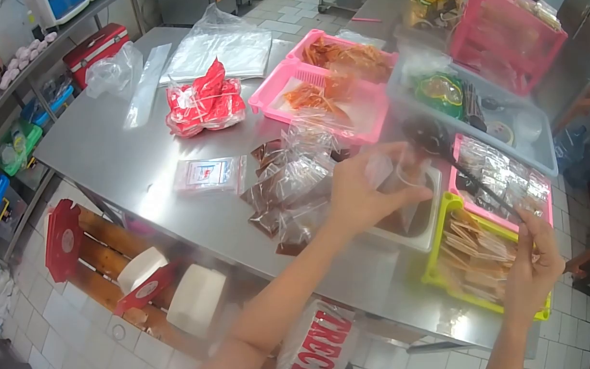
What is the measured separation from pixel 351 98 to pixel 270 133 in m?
0.222

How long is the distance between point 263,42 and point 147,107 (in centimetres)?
39.5

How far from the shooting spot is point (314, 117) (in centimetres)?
61.9

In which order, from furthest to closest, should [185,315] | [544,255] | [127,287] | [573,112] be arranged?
1. [573,112]
2. [127,287]
3. [185,315]
4. [544,255]

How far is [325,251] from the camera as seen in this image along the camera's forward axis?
322mm

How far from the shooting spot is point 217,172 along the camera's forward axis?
605 mm

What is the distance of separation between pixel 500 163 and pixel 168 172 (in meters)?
0.758

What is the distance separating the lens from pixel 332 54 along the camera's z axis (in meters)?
0.788

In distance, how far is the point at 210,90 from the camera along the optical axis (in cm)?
66.1

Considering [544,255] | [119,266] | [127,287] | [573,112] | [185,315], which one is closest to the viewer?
[544,255]

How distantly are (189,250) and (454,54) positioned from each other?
1035 millimetres

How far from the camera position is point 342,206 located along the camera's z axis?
0.307 metres

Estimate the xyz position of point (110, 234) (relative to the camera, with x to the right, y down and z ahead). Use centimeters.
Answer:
(-68.7, 15.6, 92.9)

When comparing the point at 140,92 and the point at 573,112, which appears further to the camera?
the point at 573,112

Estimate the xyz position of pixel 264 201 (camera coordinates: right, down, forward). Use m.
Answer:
(-0.058, 0.033, 0.566)

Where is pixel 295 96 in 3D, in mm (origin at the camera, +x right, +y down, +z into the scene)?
(-2, -221, 724)

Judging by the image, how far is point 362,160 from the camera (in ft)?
0.995

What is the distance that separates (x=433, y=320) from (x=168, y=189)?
584 millimetres

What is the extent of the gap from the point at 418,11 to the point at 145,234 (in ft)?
4.826

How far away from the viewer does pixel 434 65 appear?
667 mm

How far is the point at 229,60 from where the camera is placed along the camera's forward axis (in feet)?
2.739

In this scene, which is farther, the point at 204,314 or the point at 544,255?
the point at 204,314

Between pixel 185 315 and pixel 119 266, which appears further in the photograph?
pixel 119 266
